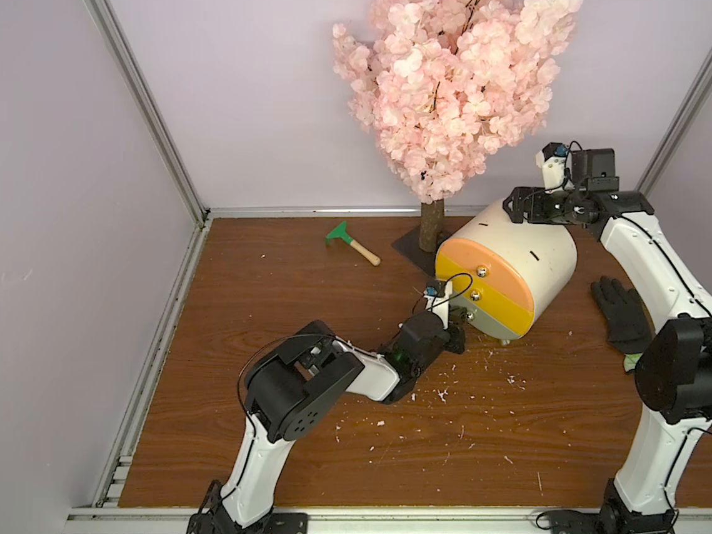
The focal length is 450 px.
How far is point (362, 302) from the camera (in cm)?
105.2
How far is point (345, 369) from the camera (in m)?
0.549
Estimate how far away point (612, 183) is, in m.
0.698
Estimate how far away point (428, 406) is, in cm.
89.2
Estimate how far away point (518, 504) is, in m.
0.781
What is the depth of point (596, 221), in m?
0.651
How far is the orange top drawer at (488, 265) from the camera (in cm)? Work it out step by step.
Opposite edges: (447, 239), (530, 291)
Real span: about 19.3 cm
Span in the image = sqrt((530 - 447)^2 + (291 - 239)^2) = 98 px
Depth = focal length * real span / span in the image = 450 * 19.3 / 98 = 88.6 cm
